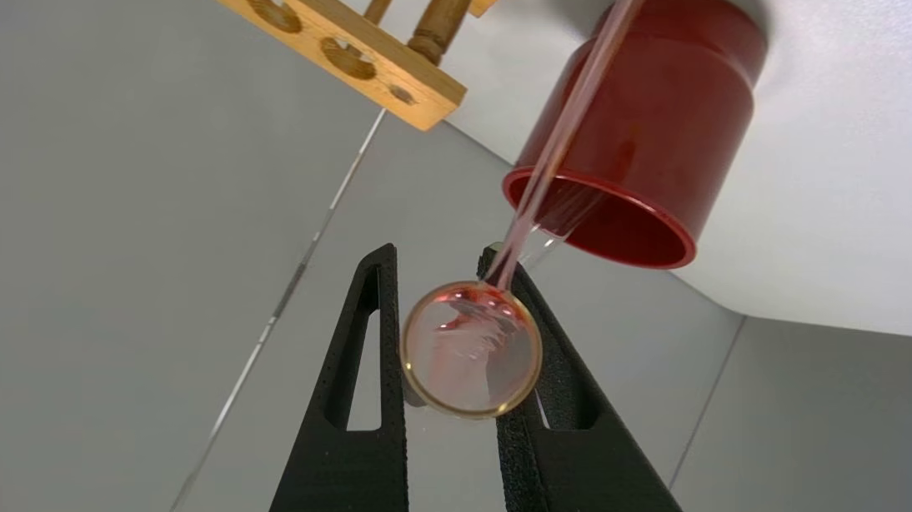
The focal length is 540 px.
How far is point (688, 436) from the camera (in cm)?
53.1
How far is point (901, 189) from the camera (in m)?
0.26
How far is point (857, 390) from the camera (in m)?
0.60
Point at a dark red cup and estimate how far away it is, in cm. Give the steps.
Location: (635, 138)
Opposite edges: (594, 97), (731, 162)
Apparent span = sqrt((731 - 594)**2 + (162 - 97)**2) = 152 px
Actual span ~ 5.8 cm
Depth = focal length * actual span / apparent span = 540 * 5.8 / 152 = 20.6 cm
